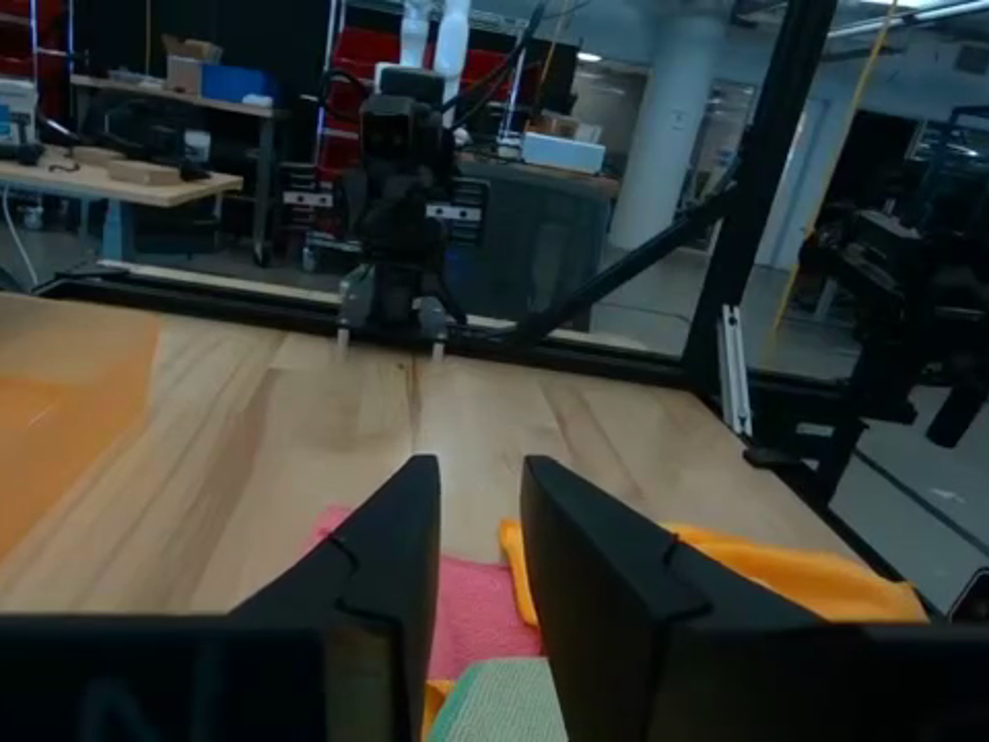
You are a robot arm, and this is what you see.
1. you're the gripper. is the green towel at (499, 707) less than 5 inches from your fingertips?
No
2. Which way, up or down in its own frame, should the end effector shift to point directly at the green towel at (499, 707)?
Down
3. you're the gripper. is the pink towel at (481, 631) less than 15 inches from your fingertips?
Yes
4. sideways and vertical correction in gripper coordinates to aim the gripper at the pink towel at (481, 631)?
0.6 inches right; 6.8 inches down
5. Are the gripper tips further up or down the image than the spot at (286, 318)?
Down
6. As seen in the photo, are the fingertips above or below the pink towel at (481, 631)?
Above
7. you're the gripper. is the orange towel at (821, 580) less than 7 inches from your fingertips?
No
